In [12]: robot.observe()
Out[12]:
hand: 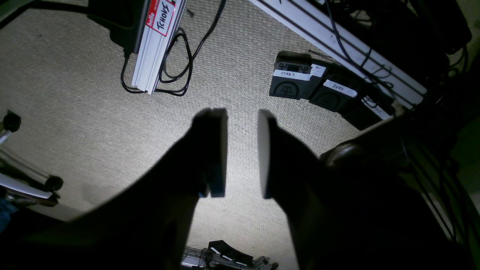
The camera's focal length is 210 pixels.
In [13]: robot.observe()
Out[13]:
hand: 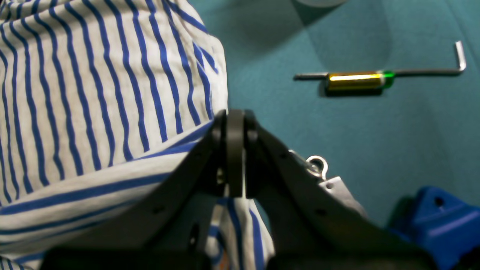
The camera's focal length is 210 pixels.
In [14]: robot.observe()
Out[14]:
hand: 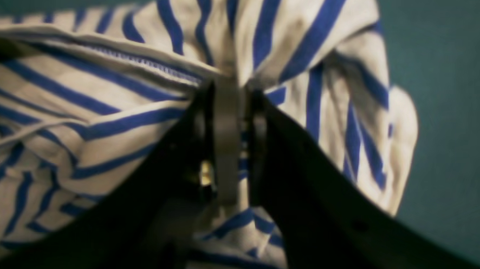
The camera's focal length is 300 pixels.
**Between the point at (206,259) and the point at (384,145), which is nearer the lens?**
The point at (384,145)

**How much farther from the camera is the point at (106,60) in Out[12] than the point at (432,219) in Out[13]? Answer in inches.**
18.5 inches

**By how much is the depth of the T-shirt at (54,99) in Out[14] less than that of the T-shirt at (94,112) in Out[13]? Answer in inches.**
2.1 inches

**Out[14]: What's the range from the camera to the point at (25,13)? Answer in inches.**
6.4 inches

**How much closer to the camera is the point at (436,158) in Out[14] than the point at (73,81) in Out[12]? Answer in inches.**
20.9 inches

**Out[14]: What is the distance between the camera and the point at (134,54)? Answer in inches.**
4.8 inches

